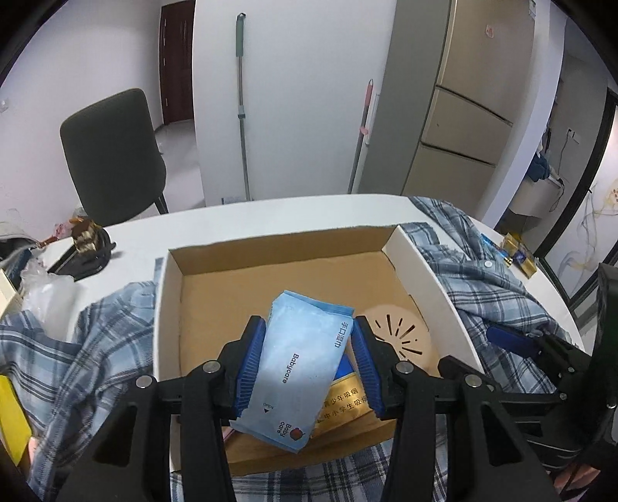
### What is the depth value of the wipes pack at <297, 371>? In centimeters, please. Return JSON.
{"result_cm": 10.0}

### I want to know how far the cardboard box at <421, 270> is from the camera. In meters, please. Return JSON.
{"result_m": 0.219}

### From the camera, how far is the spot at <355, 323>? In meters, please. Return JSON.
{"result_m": 0.112}

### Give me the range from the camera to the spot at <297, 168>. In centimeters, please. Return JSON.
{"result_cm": 127.7}

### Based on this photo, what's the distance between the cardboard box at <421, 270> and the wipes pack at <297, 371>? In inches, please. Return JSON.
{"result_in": 6.8}

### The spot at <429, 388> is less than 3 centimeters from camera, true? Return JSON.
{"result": false}

